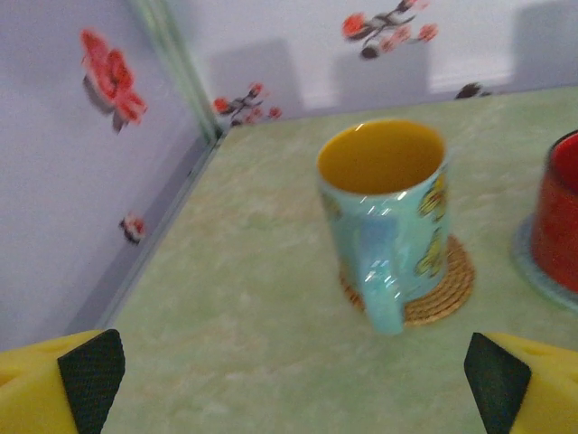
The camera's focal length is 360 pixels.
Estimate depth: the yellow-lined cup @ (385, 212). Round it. around 8 inches
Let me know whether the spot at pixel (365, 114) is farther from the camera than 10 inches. yep
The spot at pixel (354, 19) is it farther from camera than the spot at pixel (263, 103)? nope
